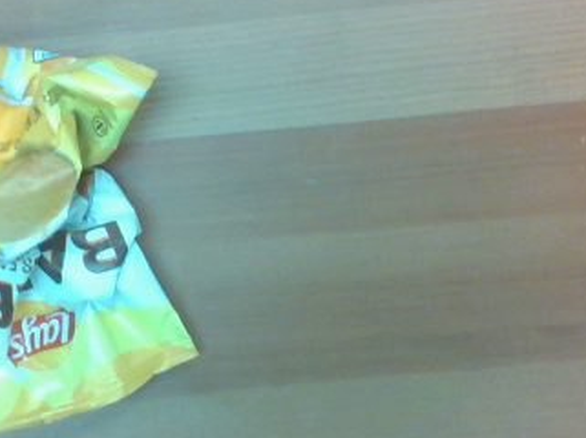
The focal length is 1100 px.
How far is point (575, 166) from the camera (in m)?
0.43
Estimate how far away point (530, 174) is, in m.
0.43
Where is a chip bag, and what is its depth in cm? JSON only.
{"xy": [37, 314], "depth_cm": 40.7}
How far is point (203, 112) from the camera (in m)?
0.43
